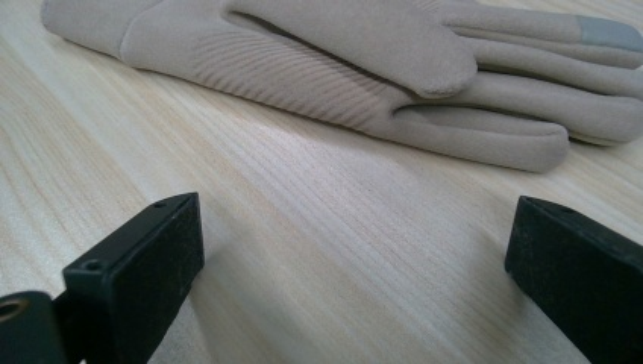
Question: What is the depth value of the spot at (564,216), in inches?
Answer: Approx. 2.7 in.

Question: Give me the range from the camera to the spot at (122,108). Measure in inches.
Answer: Approx. 4.9 in.

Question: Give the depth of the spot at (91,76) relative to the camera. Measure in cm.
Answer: Approx. 13.4 cm.

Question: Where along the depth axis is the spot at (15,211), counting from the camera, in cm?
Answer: Approx. 10.7 cm.

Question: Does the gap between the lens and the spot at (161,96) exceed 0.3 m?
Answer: No.

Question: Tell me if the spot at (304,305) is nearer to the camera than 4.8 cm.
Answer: No.

